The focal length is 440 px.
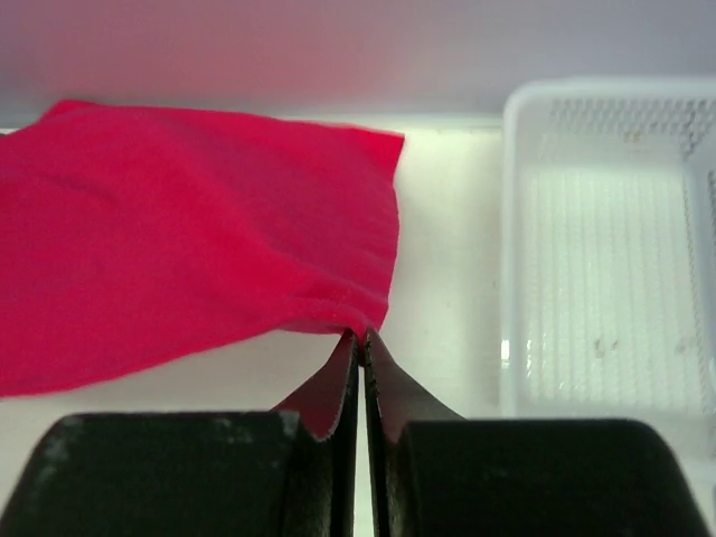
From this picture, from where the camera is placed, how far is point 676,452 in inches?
16.97

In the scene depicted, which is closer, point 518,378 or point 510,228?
point 510,228

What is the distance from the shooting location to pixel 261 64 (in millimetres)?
473

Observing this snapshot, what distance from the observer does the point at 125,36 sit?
1.463 ft

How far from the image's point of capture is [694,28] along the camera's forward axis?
0.391 metres

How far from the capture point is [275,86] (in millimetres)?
506

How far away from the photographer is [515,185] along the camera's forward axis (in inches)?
16.27

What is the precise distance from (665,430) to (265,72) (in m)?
0.561

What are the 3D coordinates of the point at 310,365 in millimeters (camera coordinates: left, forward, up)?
(63, 489, -99)

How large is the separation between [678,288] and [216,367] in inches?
20.21

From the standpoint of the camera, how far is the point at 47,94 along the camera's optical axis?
54.7cm

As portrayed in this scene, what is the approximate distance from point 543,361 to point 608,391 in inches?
2.73

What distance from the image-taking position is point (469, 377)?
46.8 centimetres

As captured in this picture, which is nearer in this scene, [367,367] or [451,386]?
[367,367]

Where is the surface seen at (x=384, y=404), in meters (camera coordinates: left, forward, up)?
(-0.003, 0.085, -0.025)

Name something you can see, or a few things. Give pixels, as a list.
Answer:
- red cloth [191, 235]

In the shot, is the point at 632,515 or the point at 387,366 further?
the point at 387,366

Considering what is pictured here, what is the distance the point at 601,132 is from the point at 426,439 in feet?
1.688
